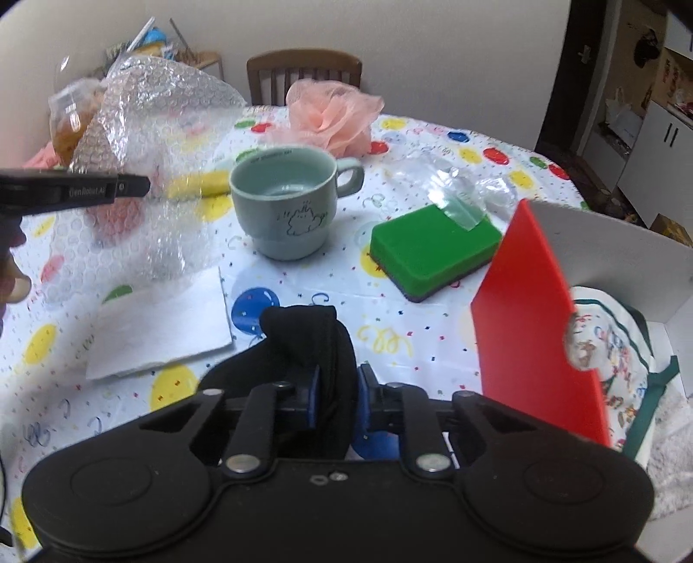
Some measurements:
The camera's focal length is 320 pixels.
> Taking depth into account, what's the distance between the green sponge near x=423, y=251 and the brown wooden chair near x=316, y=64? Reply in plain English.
approx 103.3 cm
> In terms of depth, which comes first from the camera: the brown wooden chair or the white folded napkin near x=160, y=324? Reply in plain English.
Pretty sure it's the white folded napkin.
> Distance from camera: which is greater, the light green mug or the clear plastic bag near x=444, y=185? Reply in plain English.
The clear plastic bag is further.
